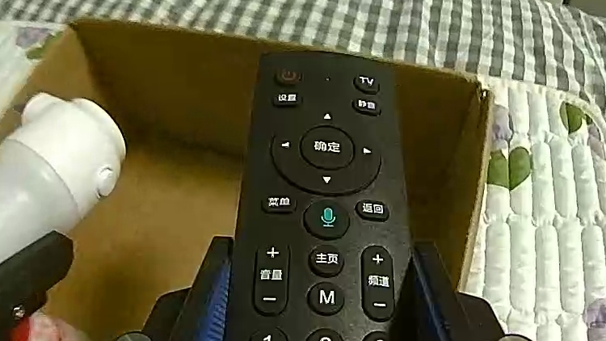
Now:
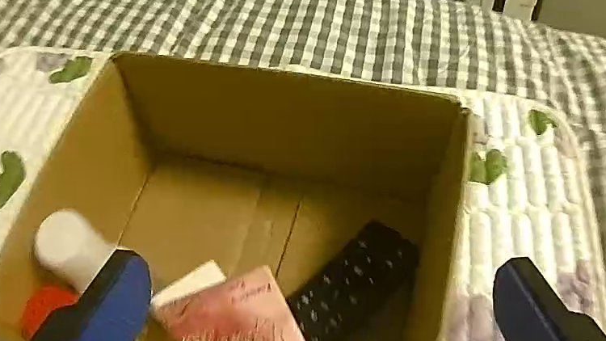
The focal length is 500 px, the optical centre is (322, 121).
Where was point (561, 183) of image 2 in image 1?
[596, 189]
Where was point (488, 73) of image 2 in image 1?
[514, 59]
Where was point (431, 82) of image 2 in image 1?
[449, 66]
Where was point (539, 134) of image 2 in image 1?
[571, 131]
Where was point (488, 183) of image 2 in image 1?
[511, 186]
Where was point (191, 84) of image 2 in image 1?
[161, 54]
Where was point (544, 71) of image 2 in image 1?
[577, 59]
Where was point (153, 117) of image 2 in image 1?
[122, 97]
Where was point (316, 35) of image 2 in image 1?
[321, 10]
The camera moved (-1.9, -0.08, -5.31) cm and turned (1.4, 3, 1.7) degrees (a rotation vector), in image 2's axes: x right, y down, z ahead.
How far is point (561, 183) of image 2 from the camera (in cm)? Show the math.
Same point in image 1: (596, 189)
Lens distortion: too large to triangulate
Estimated depth ≈ 33.8 cm
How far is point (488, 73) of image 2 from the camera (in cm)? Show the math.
Same point in image 1: (514, 59)
Lens distortion: too large to triangulate
Estimated depth ≈ 43.1 cm
